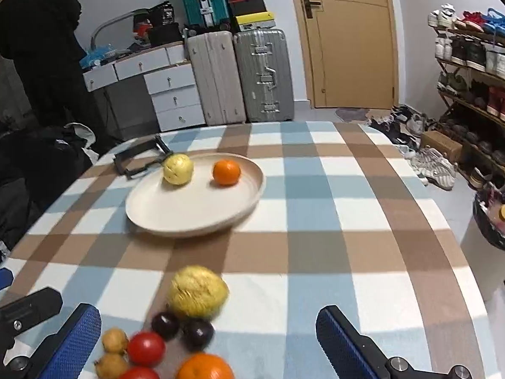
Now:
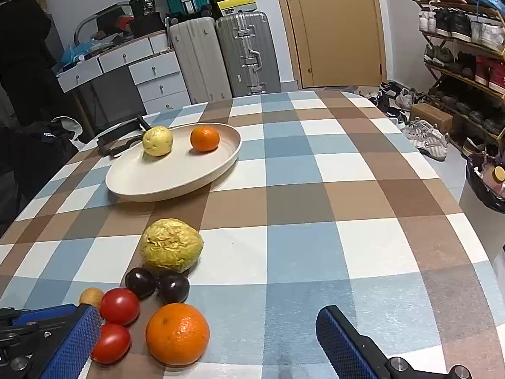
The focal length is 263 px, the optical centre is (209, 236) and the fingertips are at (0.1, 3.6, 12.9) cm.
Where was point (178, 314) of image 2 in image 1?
[207, 364]
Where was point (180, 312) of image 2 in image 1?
[209, 362]
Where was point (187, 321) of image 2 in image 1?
[215, 371]
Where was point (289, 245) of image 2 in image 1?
[308, 295]
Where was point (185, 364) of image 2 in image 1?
out of view
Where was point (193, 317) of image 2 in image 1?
[220, 366]
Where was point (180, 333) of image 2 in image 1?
out of view
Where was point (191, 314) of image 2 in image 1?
[219, 364]
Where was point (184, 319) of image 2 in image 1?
[212, 369]
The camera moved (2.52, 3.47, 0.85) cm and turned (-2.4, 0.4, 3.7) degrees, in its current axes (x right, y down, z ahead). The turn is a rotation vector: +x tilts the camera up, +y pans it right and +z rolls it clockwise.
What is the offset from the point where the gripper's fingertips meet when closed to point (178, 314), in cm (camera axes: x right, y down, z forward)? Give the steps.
Same point in image 1: (207, 364)
Lens distortion: too large to triangulate
Estimated depth ≈ 17.3 cm
Right of the camera ≈ -2.1 cm
Down from the camera ≈ 5.3 cm
From the fingertips = (right, down, depth) − fingertips = (-2.1, 5.3, 17.3) − (0.1, 3.6, 12.9) = (-2.2, 1.7, 4.4) cm
Would closing now pinch that exact spot? no
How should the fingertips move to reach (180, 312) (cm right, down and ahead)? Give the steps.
Same point in image 1: (209, 362)
Lens distortion: too large to triangulate
Estimated depth ≈ 17.4 cm
Right of the camera ≈ -2.0 cm
Down from the camera ≈ 5.2 cm
From the fingertips = (right, down, depth) − fingertips = (-2.0, 5.2, 17.4) − (0.1, 3.6, 12.9) = (-2.1, 1.6, 4.5) cm
Would closing now pinch that exact spot? no
